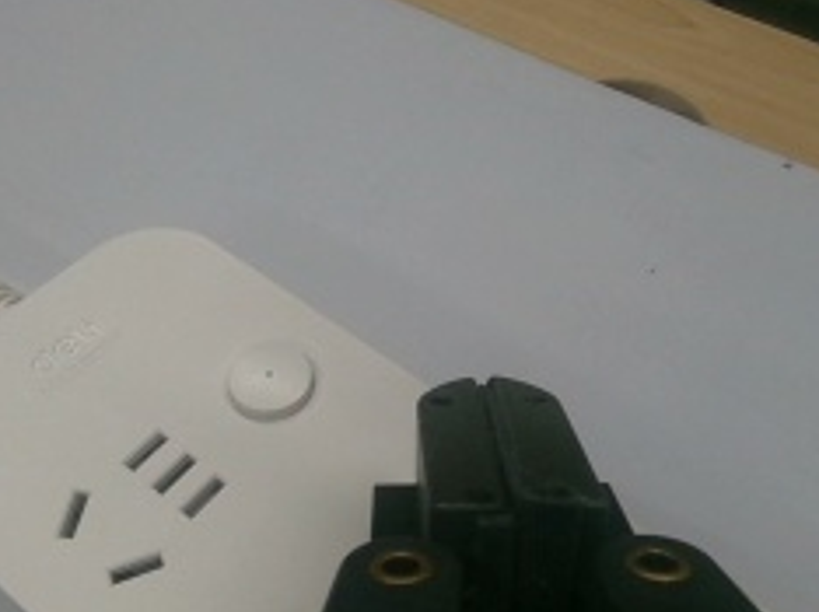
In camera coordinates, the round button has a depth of thirteen centimetres.
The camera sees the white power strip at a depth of twelve centimetres.
